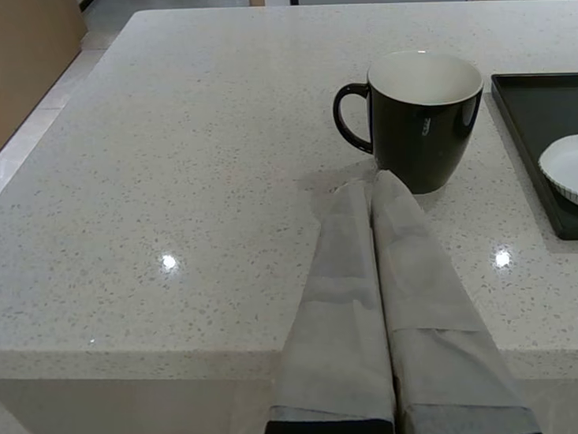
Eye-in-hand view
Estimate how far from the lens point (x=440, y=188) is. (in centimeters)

45.6

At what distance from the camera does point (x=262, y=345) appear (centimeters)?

35.0

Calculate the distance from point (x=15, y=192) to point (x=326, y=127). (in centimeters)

30.5

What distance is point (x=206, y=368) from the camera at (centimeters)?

35.9

